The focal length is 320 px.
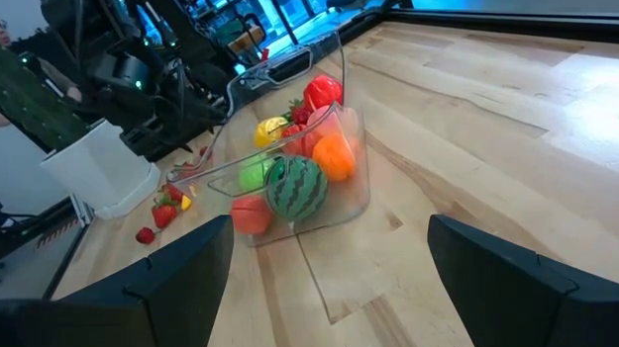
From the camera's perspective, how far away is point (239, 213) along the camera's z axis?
0.313 meters

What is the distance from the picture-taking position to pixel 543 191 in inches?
9.05

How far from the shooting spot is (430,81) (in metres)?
0.420

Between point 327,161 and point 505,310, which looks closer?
point 505,310

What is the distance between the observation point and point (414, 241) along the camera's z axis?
9.80 inches

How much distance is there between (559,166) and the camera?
239 mm

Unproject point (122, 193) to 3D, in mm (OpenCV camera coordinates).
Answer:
(-321, 34, 550)

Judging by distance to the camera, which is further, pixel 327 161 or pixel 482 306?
pixel 327 161

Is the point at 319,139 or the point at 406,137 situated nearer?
the point at 319,139

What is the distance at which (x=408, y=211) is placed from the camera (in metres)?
0.275

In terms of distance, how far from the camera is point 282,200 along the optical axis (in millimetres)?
294

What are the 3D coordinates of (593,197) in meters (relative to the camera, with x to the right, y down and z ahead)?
(0.188, 0.016, 0.210)

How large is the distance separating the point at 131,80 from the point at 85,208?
0.394 m

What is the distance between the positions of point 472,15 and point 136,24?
0.469m

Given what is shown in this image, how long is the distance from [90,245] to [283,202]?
0.424 meters

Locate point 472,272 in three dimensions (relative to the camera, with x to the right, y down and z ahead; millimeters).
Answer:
(43, 26, 84)

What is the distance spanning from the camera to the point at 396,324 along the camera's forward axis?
8.18 inches

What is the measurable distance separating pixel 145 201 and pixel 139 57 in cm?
26.8

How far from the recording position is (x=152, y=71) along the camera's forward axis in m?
0.420

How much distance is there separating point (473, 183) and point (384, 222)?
8.0 centimetres

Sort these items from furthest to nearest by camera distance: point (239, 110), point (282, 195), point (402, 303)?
point (239, 110) → point (282, 195) → point (402, 303)

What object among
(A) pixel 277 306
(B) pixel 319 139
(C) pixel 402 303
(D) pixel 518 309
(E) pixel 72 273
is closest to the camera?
(D) pixel 518 309

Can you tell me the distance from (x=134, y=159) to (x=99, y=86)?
236 mm
